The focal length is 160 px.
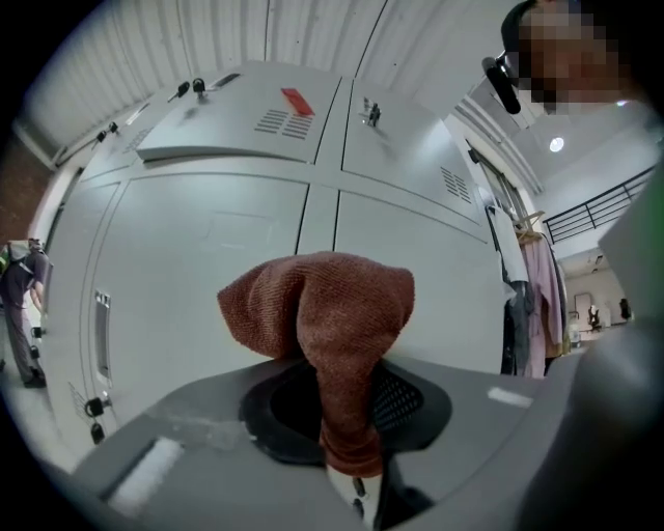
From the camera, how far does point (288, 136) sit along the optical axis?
0.506 feet

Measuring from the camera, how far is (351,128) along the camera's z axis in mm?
188

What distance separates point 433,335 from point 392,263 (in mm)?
88

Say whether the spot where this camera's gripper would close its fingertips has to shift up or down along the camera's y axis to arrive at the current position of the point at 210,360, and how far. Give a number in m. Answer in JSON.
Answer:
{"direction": "down", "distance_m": 0.019}

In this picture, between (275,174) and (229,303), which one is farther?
(275,174)

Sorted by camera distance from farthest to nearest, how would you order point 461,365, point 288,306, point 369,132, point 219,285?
point 369,132, point 461,365, point 219,285, point 288,306

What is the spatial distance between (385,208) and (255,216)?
13.3 centimetres

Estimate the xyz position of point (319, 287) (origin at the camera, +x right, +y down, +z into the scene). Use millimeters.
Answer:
(-7, 8, 67)

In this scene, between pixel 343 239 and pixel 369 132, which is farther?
pixel 369 132

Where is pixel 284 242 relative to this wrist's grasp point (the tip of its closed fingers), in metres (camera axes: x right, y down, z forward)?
(-0.051, -0.076, 0.019)

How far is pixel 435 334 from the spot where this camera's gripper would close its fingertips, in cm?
10.4

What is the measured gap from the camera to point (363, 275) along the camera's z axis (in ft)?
0.23

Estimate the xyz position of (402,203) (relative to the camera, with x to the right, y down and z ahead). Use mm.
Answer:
(79, -78, 171)

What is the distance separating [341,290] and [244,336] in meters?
0.06

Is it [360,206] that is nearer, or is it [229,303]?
[229,303]

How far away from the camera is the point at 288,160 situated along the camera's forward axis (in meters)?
0.15

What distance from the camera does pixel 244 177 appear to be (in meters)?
0.13

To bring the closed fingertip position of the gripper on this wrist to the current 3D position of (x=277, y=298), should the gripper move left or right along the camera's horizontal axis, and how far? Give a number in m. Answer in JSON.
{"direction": "left", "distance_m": 0.035}

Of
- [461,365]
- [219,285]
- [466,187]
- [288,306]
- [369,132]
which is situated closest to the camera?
[288,306]

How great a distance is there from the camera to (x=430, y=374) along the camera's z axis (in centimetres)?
5.6

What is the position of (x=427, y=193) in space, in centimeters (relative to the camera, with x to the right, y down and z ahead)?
(13.0, -10.6, 19.1)

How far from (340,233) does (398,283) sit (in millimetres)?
82

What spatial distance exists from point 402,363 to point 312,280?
0.06m

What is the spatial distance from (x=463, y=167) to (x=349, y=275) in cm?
40.4

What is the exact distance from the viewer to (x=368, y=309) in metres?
0.06

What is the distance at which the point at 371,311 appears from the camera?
0.06 metres

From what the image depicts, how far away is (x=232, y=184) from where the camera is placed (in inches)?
5.06
